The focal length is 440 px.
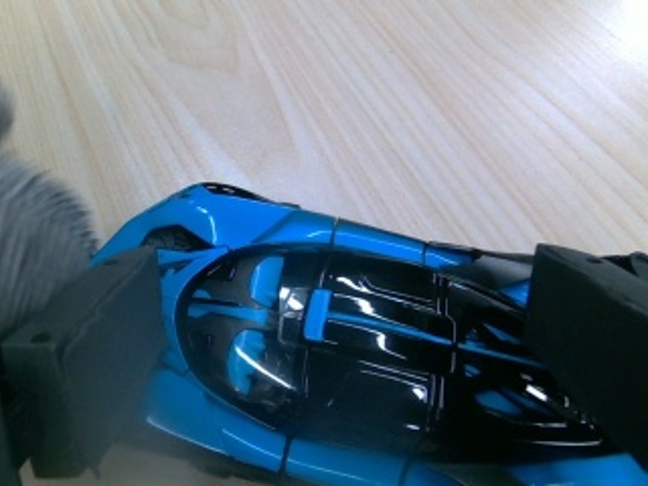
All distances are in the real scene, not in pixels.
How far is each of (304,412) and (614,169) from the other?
0.15 metres

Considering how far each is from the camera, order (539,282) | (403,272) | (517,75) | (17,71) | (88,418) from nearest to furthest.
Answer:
(88,418), (539,282), (403,272), (17,71), (517,75)

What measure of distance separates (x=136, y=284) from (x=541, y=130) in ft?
0.54

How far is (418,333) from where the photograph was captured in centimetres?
9.7

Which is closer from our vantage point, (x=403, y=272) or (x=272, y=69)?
(x=403, y=272)

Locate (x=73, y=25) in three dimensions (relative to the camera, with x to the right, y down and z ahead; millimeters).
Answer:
(-106, -92, 179)

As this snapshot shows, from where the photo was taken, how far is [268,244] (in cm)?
11.0

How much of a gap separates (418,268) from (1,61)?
177 mm

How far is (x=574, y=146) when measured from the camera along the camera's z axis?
0.574ft

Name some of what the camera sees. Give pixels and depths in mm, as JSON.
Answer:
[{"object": "car", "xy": [341, 343], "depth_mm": 95}]

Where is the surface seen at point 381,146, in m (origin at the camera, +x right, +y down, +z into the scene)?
(0.021, -0.036, 0.164)

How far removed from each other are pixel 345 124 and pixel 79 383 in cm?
13.3

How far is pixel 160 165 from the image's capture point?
0.15 meters

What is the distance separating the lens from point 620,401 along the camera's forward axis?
0.07 m

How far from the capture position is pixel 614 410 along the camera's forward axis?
0.07 metres

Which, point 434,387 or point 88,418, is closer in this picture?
point 88,418

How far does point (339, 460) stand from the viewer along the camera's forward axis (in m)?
0.09

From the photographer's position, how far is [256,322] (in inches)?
3.88
